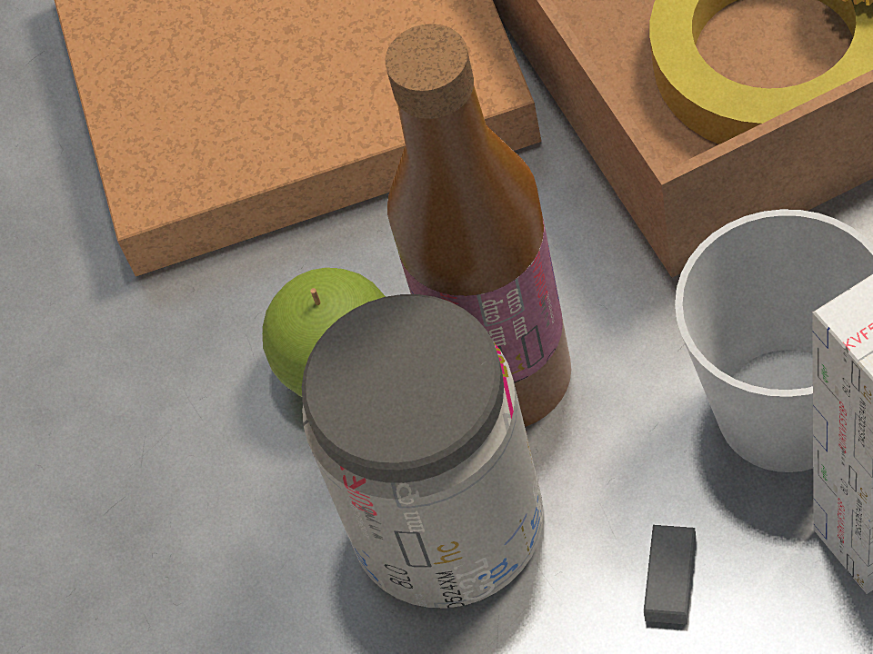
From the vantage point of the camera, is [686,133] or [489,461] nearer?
[489,461]

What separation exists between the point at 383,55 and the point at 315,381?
0.823 ft

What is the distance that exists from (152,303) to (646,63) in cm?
26.2

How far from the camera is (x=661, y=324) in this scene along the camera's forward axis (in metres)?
0.986

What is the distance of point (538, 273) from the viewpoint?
88.7 centimetres

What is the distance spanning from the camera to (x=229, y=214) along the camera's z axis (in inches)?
40.24

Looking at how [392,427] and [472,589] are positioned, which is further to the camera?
[472,589]

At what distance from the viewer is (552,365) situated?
0.946m

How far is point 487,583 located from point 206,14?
1.093 ft

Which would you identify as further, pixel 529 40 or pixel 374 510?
pixel 529 40

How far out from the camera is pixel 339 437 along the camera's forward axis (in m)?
0.831

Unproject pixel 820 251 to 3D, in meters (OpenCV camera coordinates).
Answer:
(0.158, -0.031, 0.908)

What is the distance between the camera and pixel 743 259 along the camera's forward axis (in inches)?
36.00

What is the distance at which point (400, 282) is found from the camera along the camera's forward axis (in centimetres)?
101.8

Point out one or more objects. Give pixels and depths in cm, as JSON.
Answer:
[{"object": "cup", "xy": [766, 324], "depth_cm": 95.1}, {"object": "jar", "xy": [423, 450], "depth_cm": 82.3}]

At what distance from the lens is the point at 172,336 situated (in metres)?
1.021

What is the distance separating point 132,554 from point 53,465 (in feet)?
0.203

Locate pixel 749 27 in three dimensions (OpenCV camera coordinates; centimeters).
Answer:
(15.1, -14.4, 105.9)
